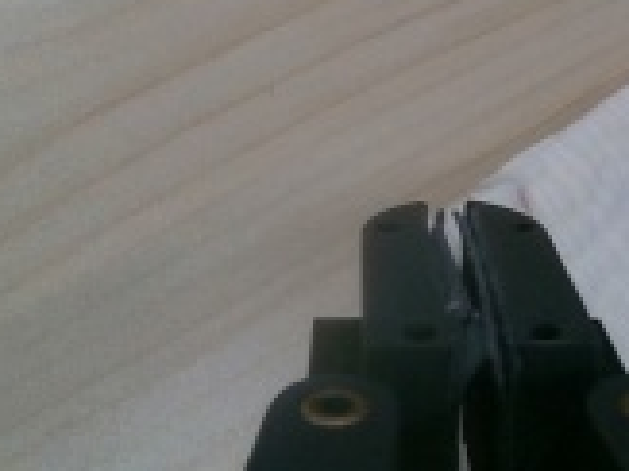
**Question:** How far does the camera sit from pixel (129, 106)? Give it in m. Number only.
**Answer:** 0.154

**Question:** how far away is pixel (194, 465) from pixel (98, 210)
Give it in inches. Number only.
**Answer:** 1.8

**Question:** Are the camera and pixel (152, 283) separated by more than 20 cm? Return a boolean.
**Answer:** False

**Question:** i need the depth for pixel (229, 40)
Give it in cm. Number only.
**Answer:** 16.7

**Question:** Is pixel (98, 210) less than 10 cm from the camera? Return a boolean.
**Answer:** False

